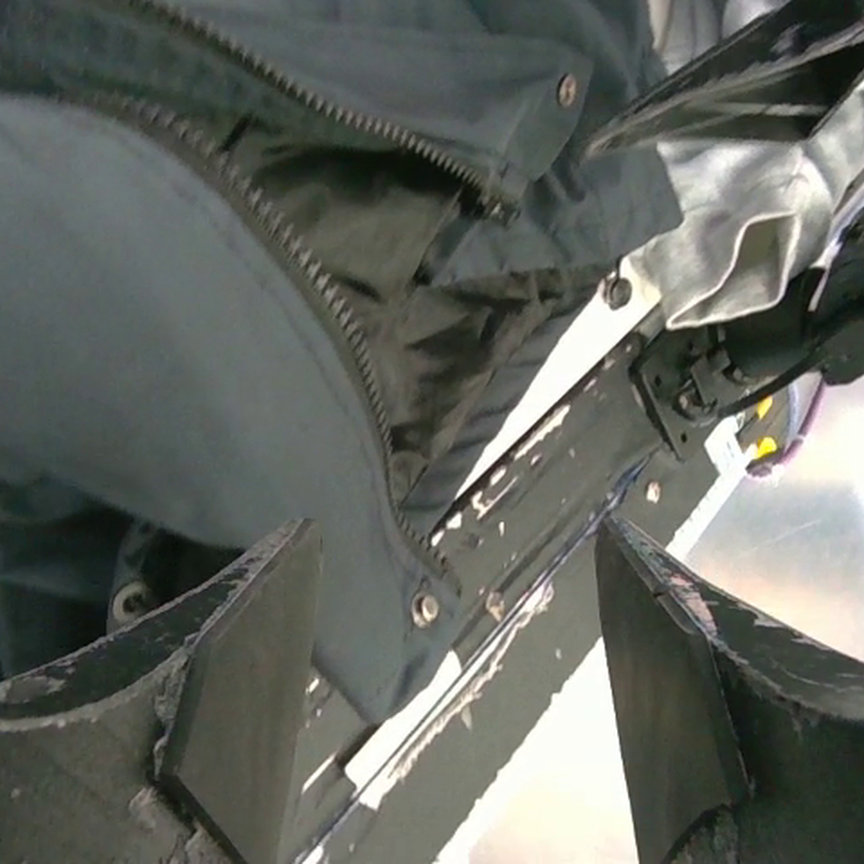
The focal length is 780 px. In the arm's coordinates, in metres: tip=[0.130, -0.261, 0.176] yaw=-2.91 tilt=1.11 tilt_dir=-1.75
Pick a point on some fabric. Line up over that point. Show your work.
Fabric: at (760, 189)
Going straight down, the gripper lands at: (175, 519)
Offset right in the image ≈ 0.280 m
Offset up in the image ≈ 0.168 m
Image right, in the arm's axes = (cos(yaw), sin(yaw)) = (cos(-2.91), sin(-2.91)) = (-0.973, -0.230)
Image up, in the arm's axes = (-sin(yaw), cos(yaw)) = (0.230, -0.973)
Move = offset right * image right + offset up * image up = 0.280 * (-0.973, -0.230) + 0.168 * (0.230, -0.973) = (-0.234, -0.228) m
Target = tip + move = (0.130, -0.261) + (-0.234, -0.228) = (-0.104, -0.489) m
Length of the move = sqrt((-0.234)^2 + (-0.228)^2) = 0.327 m
Already lined up (within 0.02 m)? 0.327 >= 0.02, so no
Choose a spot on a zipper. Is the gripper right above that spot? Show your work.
Zipper: at (150, 117)
Going straight down, the gripper lands at: (175, 519)
Offset right in the image ≈ -0.045 m
Offset up in the image ≈ 0.089 m
Image right, in the arm's axes = (cos(yaw), sin(yaw)) = (cos(-2.91), sin(-2.91)) = (-0.973, -0.230)
Image up, in the arm's axes = (-sin(yaw), cos(yaw)) = (0.230, -0.973)
Move = offset right * image right + offset up * image up = -0.045 * (-0.973, -0.230) + 0.089 * (0.230, -0.973) = (0.064, -0.076) m
Target = tip + move = (0.130, -0.261) + (0.064, -0.076) = (0.194, -0.337) m
Length of the move = sqrt(0.064^2 + (-0.076)^2) = 0.099 m
Lined up (within 0.02 m)? 0.099 >= 0.02, so no
